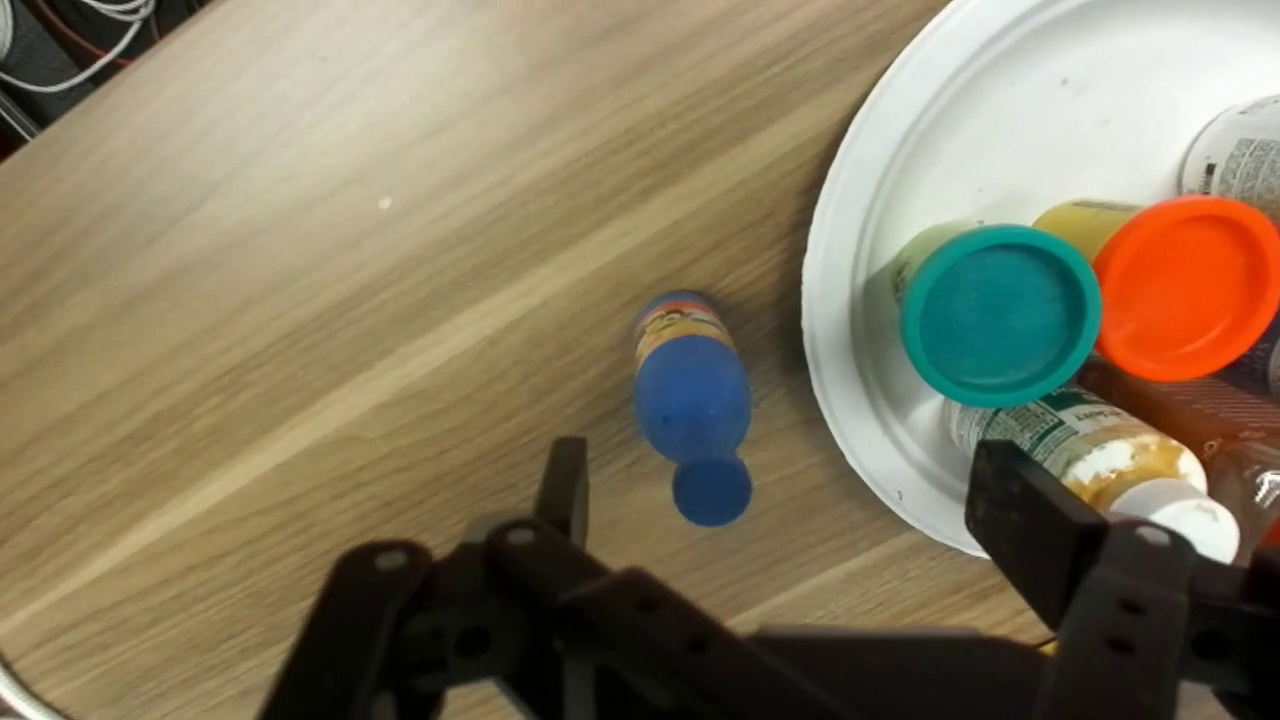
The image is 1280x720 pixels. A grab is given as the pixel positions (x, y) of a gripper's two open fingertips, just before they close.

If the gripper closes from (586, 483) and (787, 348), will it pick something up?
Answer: Yes

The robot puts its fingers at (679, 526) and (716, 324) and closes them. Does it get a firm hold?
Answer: Yes

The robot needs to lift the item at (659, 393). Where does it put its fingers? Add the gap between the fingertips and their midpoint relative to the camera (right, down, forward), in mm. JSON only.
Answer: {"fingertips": [[609, 433], [785, 403]], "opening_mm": 44, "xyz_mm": [13, 13, 183]}

